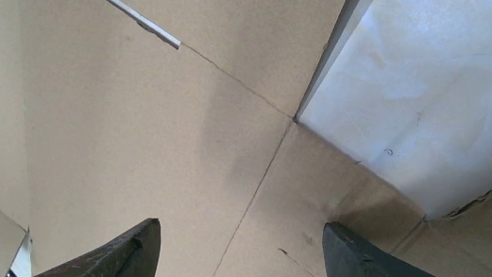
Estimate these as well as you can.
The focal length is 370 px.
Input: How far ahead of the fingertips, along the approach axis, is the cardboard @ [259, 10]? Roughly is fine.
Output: The cardboard @ [259, 10]: 5 cm.
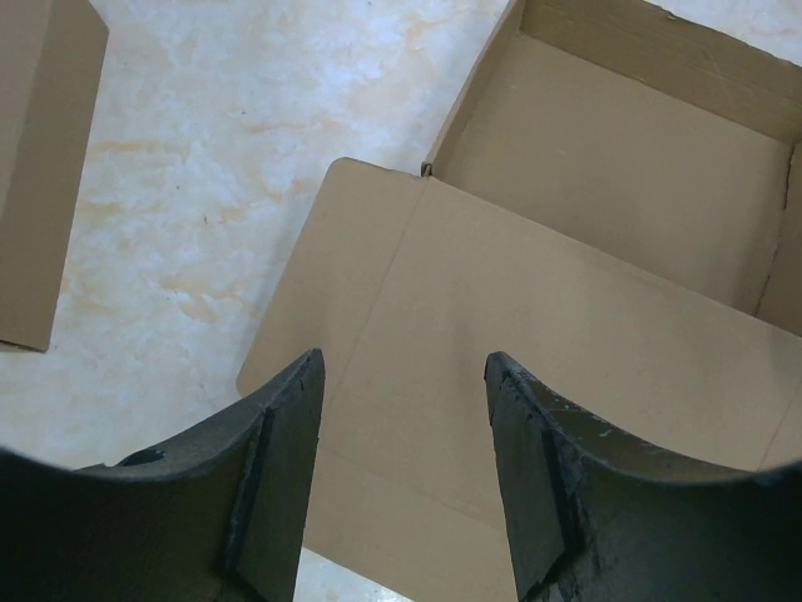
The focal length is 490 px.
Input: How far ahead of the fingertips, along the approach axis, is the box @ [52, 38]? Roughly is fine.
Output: The box @ [52, 38]: 26 cm.
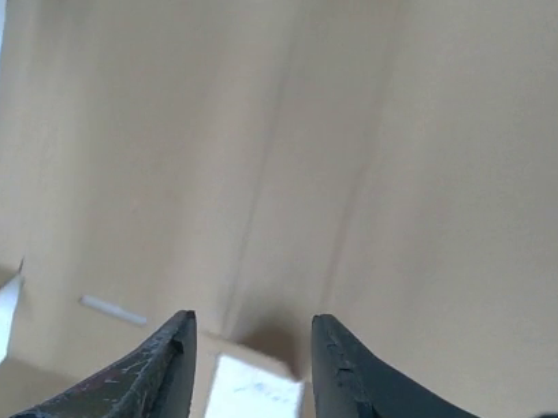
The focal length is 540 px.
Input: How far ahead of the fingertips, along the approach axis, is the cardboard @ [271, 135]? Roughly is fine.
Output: The cardboard @ [271, 135]: 20 cm.
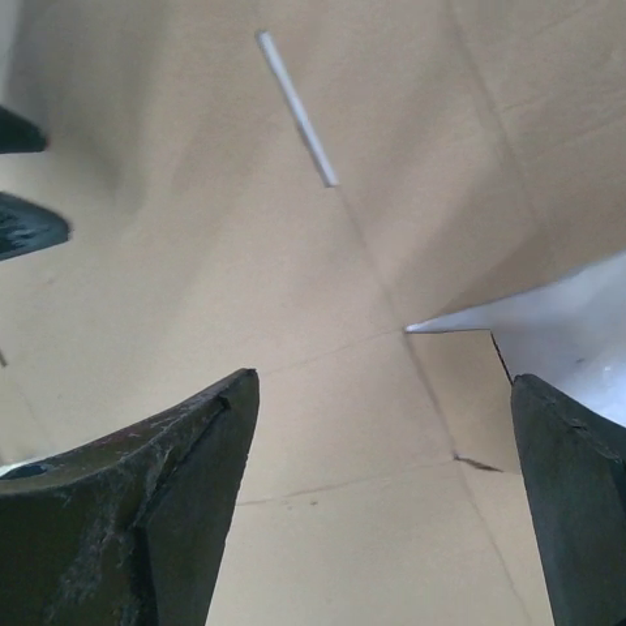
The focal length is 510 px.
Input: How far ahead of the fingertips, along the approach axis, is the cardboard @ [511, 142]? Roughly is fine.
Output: The cardboard @ [511, 142]: 7 cm.
